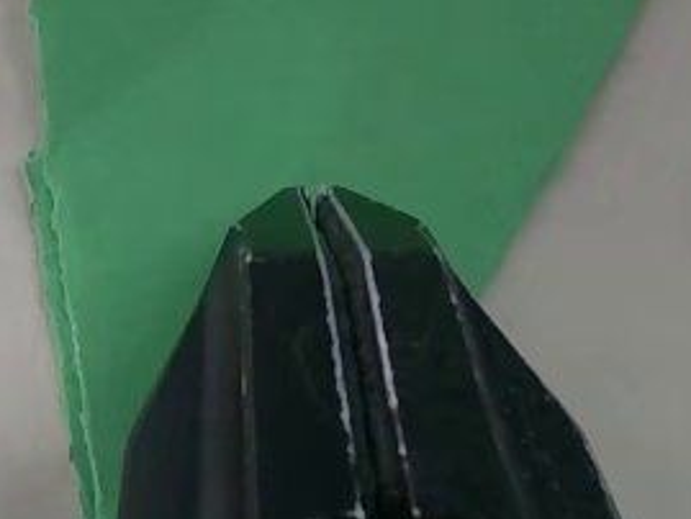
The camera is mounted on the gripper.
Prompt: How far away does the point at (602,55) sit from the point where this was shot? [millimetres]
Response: approximately 124 millimetres

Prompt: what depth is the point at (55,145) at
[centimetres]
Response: approximately 10.8 centimetres

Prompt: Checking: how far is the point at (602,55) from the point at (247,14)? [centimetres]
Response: approximately 4.3 centimetres

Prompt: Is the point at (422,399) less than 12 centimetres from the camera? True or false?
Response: true

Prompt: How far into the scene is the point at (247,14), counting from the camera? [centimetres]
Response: approximately 11.5 centimetres

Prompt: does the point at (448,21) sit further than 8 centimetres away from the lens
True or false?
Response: true

